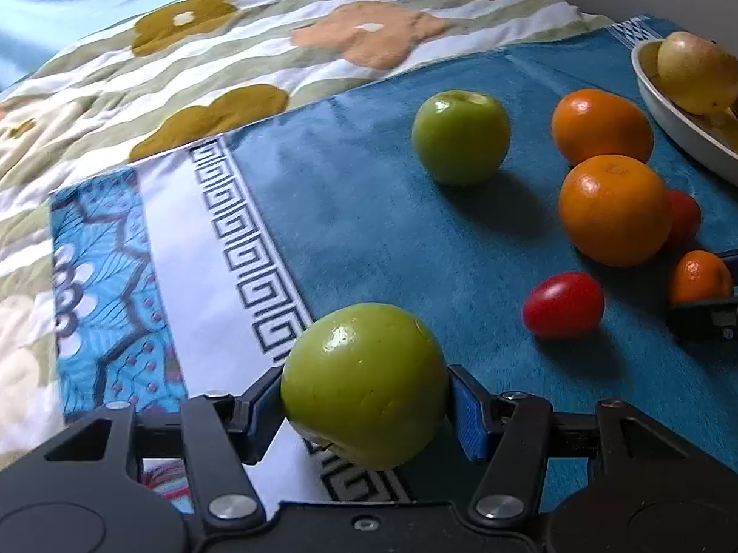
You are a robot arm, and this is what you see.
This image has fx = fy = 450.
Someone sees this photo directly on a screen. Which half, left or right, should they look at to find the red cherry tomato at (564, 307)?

right

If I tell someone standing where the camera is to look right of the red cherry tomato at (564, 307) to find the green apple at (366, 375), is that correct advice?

no

